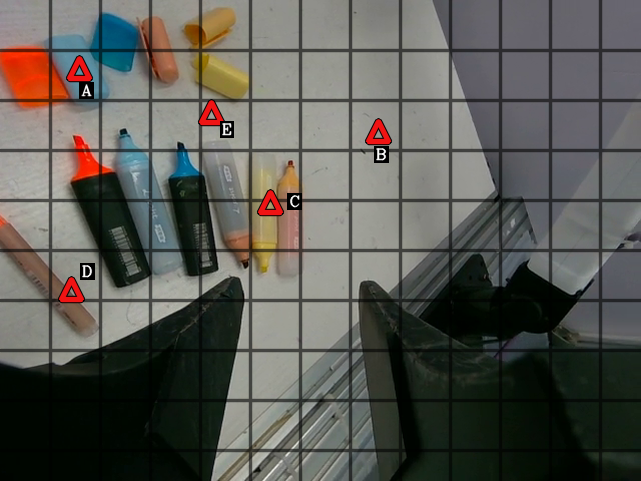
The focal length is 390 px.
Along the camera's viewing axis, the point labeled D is 25 cm out.
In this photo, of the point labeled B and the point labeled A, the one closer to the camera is the point labeled A.
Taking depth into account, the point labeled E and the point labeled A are 10 cm apart.
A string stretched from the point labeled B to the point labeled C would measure 19 cm.
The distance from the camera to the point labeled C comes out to 33 cm.
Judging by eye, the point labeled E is 32 cm from the camera.
